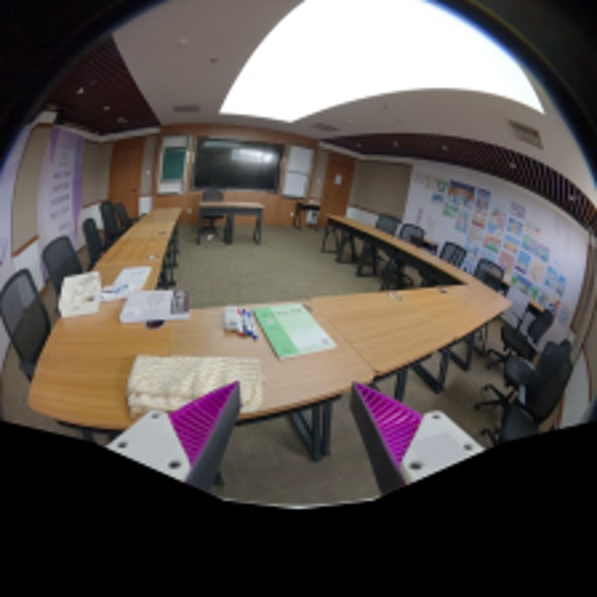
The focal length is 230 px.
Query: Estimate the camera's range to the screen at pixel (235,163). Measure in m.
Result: About 5.05 metres
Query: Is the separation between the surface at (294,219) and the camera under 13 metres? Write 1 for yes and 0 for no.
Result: 1
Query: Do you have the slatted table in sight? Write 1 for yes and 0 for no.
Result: 0
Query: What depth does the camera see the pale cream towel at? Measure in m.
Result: About 0.49 metres
